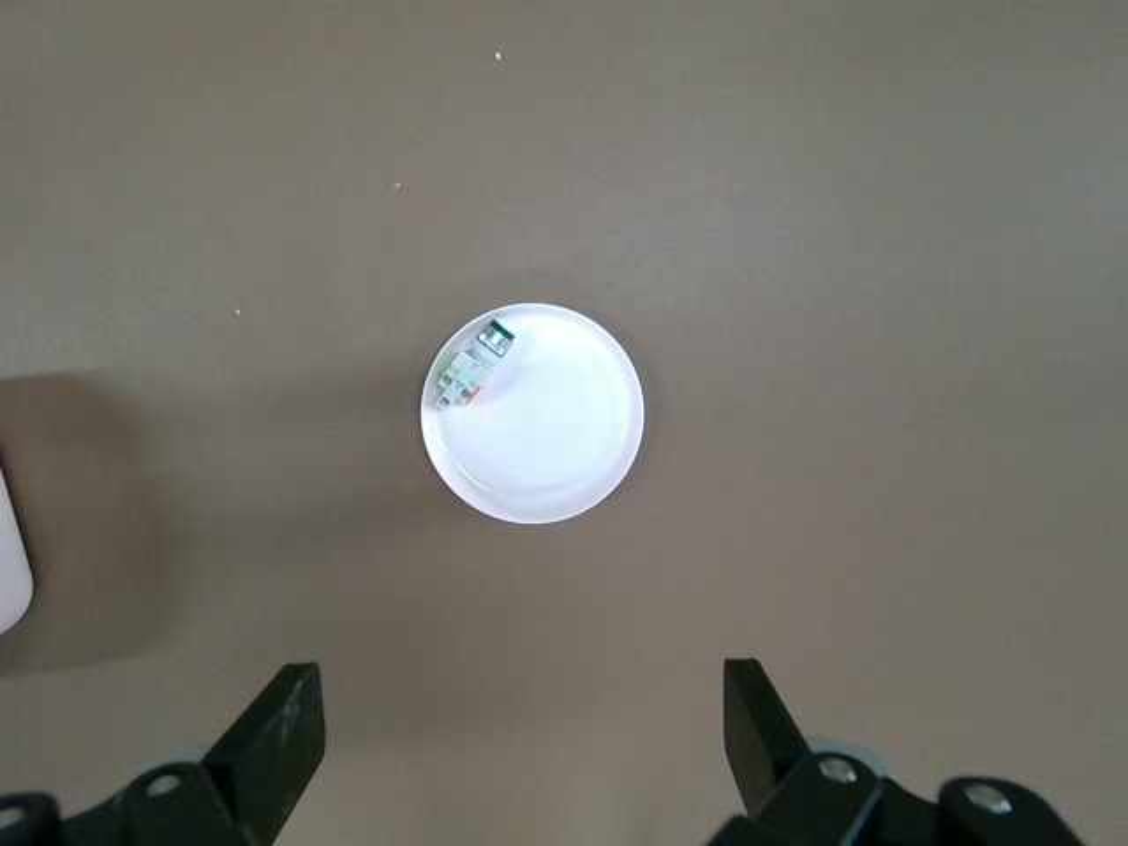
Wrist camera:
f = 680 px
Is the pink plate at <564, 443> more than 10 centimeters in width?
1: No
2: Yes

2

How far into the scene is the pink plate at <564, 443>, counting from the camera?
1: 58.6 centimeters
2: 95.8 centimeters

1

